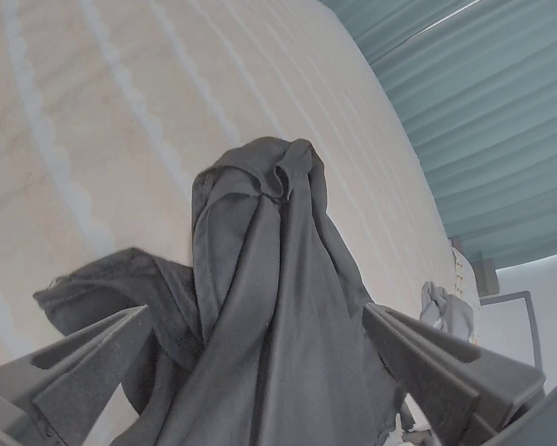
(1) depth from camera for the surface at (249, 175)
Roughly is fine.
Solution: Close to 7 inches.
(2) depth of the surface at (145, 186)
Roughly is fine.
Solution: Looks like 6 inches.
(3) How far does the surface at (376, 152) lie from the point of view of this shot? Roughly is fine.
Solution: I'd say 21 inches.
(4) how far away is the surface at (396, 132) from the camera in this shot
Roughly is fine.
Solution: The surface at (396, 132) sits about 32 inches away.
(5) From where this photo was taken, how far away is the surface at (339, 308)? Roughly is fine.
Solution: The depth is 10 inches.
(6) What's the distance to the surface at (188, 157) from the camera position? Roughly is fine.
Solution: It's about 7 inches away.
